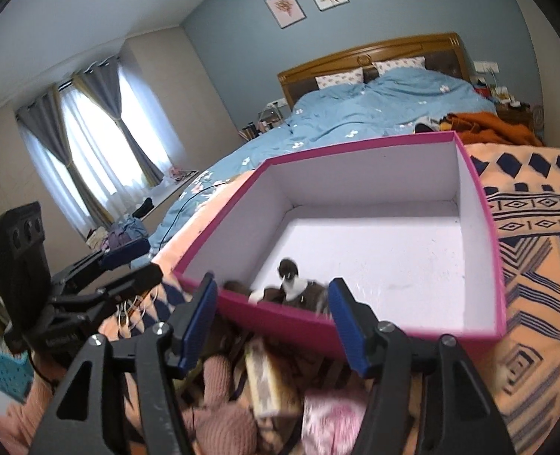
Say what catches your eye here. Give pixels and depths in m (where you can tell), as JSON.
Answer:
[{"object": "pink knitted toy", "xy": [221, 432]}, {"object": "small carton", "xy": [270, 391], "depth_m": 0.146}, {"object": "pink box", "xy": [494, 252]}, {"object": "brown plush toy", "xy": [288, 290], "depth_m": 0.215}]

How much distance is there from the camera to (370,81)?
148.1 centimetres

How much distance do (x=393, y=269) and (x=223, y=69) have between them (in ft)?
9.448

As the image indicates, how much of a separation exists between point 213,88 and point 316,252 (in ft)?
9.590

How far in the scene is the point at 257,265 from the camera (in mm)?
344

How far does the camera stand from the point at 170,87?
6.612 feet

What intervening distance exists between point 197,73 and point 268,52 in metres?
0.982

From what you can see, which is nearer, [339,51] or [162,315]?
[162,315]

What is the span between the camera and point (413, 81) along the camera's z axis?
1092 millimetres

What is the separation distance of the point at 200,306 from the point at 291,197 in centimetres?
33.3

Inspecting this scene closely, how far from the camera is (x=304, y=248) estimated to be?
1.075 ft

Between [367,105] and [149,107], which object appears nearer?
[367,105]

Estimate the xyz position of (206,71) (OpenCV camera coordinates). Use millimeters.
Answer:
(-914, -1982, 2331)

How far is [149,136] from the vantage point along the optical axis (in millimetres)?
2166

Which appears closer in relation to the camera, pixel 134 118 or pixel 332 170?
pixel 332 170

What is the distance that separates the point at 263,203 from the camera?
14.28 inches

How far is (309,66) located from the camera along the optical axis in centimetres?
174.7

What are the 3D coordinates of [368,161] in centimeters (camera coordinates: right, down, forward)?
(11.9, -8.8, 28.4)
